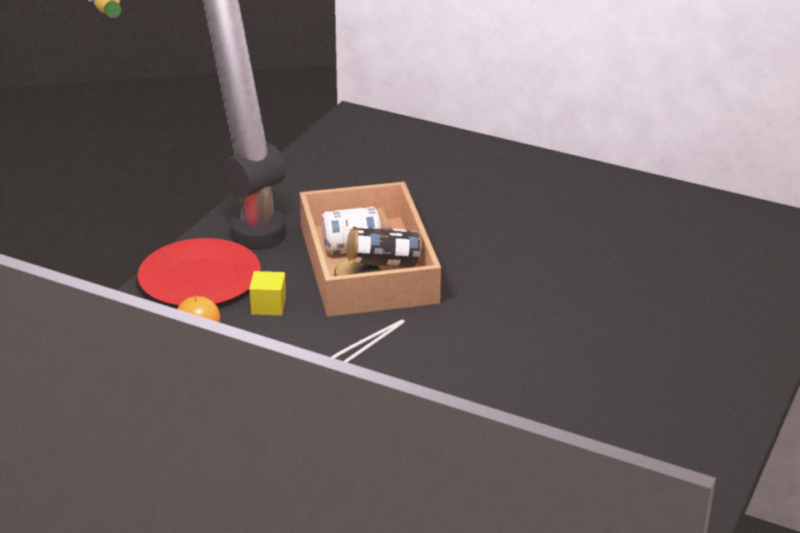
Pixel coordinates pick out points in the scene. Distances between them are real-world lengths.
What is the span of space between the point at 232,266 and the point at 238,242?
7.4cm

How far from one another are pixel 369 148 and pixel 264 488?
3.691 ft

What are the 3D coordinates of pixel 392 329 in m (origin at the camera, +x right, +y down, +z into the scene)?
(-0.013, 0.107, 2.391)

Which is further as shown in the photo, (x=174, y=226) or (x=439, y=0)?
(x=174, y=226)

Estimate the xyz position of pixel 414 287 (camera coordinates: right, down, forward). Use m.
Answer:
(0.025, 0.037, 2.435)

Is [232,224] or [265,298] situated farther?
[232,224]

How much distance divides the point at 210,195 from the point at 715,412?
7.975 ft

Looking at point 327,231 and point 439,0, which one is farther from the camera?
point 439,0

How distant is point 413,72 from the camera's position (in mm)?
2993

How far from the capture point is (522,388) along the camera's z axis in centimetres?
226.6

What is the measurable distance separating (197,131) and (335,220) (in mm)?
2254

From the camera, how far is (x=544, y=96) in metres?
2.876

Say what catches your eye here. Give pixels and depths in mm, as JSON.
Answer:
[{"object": "can", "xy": [383, 246], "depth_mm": 2456}, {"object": "jar", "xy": [345, 221], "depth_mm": 2545}]

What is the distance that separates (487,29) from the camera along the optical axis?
2859mm

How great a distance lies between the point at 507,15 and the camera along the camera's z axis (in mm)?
2821

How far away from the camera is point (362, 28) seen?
2.997m

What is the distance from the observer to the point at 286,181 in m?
2.816

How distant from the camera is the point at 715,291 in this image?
250.0 cm
